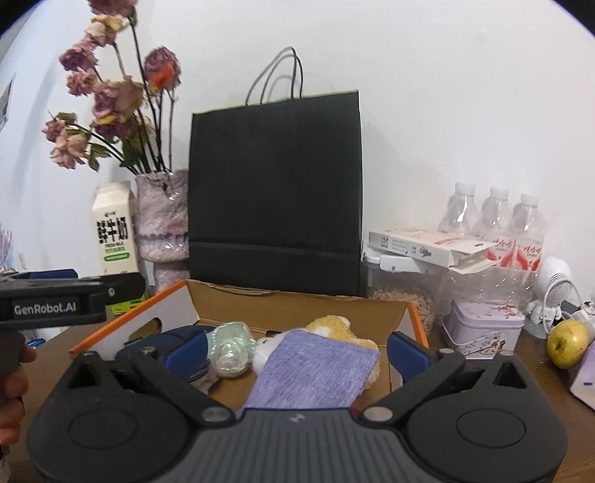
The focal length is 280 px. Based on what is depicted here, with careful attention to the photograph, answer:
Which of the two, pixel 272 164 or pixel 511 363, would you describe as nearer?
pixel 511 363

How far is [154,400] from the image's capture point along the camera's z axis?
55 mm

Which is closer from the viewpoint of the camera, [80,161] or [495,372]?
[495,372]

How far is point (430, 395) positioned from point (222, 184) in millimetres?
362

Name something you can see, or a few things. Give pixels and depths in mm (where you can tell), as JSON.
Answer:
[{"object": "black paper bag", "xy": [275, 200], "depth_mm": 345}, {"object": "flat white carton", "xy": [420, 245], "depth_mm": 297}, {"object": "pear", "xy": [567, 341]}, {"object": "open cardboard box", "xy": [297, 303], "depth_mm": 361}, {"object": "tin", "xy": [483, 327], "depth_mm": 287}, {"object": "purple cloth pouch", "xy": [312, 367], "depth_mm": 231}]

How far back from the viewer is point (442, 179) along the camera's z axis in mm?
376

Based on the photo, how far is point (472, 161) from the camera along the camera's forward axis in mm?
351

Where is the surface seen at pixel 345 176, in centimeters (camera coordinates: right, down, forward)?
(5.4, -10.6, 30.5)

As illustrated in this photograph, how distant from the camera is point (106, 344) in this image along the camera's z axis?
0.241 m

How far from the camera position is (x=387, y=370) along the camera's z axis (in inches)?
11.86

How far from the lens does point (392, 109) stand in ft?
1.196

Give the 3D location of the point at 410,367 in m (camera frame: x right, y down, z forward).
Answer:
(0.047, 0.042, 0.104)

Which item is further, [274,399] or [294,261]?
[294,261]

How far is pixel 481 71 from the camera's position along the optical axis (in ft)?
0.957

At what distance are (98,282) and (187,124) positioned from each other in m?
0.453

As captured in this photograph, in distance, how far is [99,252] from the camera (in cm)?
38.5

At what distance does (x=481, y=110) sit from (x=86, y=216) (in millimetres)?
964

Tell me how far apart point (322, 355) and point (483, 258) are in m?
0.232
